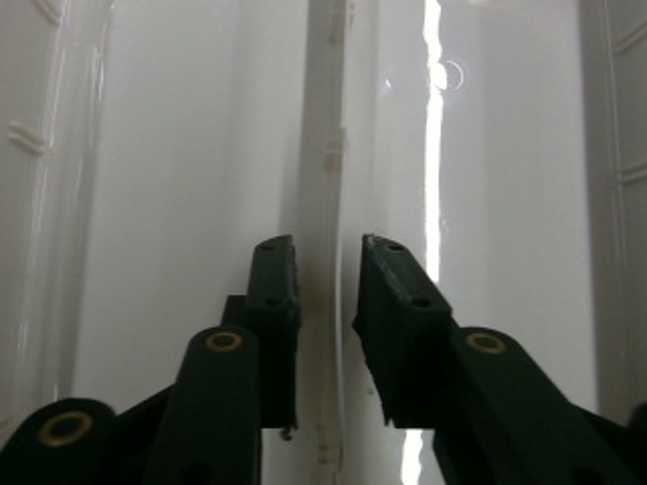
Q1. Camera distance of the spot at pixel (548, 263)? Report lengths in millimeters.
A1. Somewhere near 192 millimeters.

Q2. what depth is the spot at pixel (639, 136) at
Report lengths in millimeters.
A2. Depth: 186 millimeters.

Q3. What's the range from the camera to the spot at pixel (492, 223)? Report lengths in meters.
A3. Close to 0.192 meters.

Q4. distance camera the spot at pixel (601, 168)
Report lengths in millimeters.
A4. 198 millimeters from the camera.

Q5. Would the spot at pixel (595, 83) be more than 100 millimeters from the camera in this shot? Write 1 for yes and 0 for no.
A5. 1

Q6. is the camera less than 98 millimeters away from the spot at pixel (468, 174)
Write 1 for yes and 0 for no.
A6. 0

